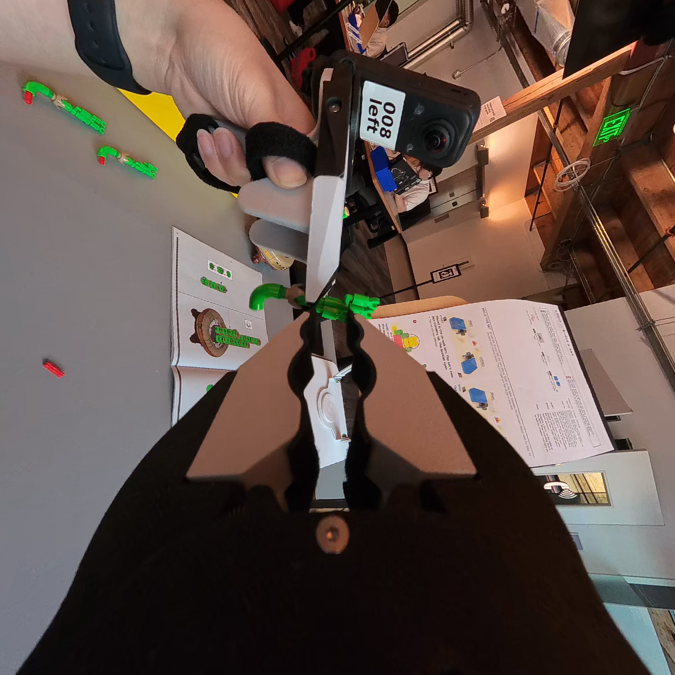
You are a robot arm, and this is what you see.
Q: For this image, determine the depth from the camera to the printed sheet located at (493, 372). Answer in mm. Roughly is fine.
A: Approximately 487 mm
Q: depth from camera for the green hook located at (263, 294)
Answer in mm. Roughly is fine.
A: Approximately 156 mm
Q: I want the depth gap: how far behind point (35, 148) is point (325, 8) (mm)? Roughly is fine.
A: Approximately 3077 mm
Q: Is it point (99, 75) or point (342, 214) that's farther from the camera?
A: Point (99, 75)
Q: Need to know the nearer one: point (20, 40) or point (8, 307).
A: Point (20, 40)
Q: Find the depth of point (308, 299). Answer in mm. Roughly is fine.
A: Approximately 147 mm
